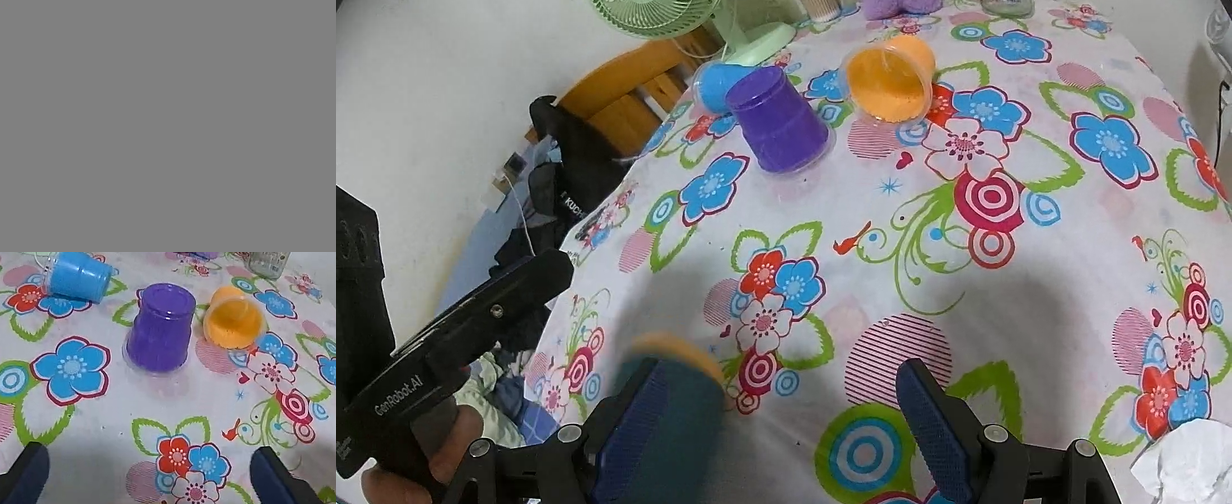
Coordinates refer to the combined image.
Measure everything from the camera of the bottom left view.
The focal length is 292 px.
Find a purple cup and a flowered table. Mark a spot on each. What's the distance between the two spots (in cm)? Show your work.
Purple cup: at (161, 333), depth ≈ 27.8 cm
Flowered table: at (97, 415), depth ≈ 27.0 cm
Difference in the image plane ≈ 9.9 cm
Depth difference = 27.8 - 27.0 = 0.8 cm
Total distance = √(difference in the image plane² + depth difference²) = √(9.9² + 0.8²) = 9.9 cm
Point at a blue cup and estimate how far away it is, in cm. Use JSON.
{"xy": [79, 273], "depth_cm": 35.3}
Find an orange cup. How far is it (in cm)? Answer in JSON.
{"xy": [232, 318], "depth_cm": 36.7}
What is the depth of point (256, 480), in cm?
10.6
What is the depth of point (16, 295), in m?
0.380
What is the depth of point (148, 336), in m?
0.286
